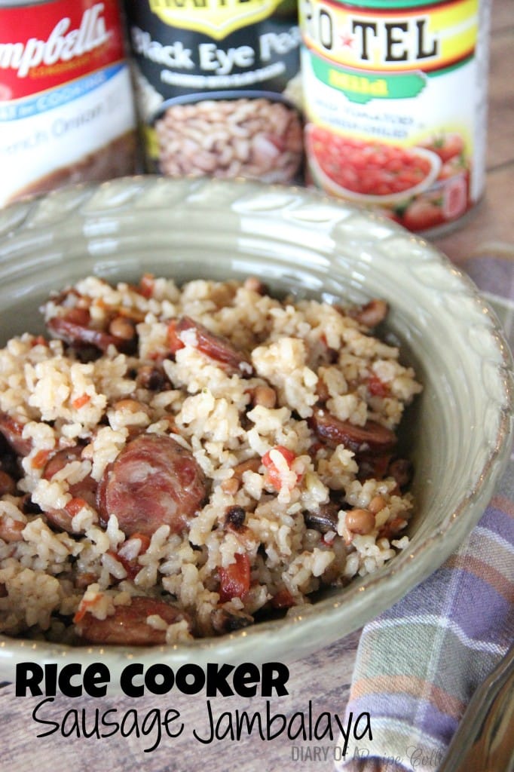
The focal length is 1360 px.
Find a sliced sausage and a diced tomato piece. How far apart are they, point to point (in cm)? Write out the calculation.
Sliced sausage: pixel (129, 623), depth ~ 37.6 cm
Diced tomato piece: pixel (273, 468), depth ~ 40.7 cm
Offset in the image plane ~ 5.7 cm
Depth offset = 40.7 - 37.6 = 3.1 cm
Distance = sqrt(offset in the image plane**2 + depth offset**2) = sqrt(5.7**2 + 3.1**2) = 6.5 cm
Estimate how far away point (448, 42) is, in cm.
48.6
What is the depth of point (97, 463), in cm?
41.5
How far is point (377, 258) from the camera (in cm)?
45.8
